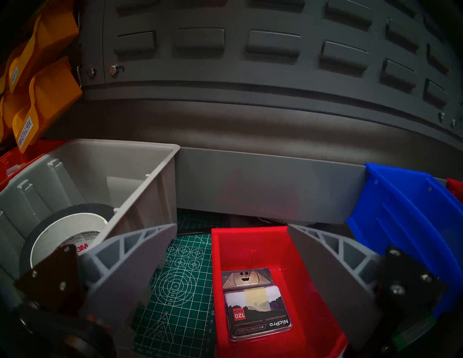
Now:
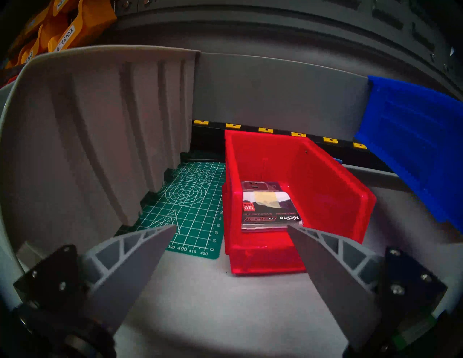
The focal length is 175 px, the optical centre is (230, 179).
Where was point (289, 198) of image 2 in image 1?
[279, 294]
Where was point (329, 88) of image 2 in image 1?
[320, 179]
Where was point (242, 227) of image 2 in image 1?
[233, 339]
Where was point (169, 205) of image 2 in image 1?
[160, 306]
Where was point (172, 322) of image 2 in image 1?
out of view
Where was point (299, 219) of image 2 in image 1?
[289, 322]
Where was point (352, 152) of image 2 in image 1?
hidden
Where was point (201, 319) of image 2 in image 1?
out of view
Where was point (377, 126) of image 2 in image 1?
[370, 222]
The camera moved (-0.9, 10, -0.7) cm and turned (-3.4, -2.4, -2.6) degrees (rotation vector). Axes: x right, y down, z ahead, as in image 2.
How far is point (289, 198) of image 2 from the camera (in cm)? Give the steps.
Match in image 1: (279, 294)
Lens distortion: too large to triangulate
Depth ≈ 19.8 cm
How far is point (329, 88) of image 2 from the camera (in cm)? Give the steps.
Match in image 1: (320, 179)
Lens distortion: too large to triangulate
Depth ≈ 18.8 cm
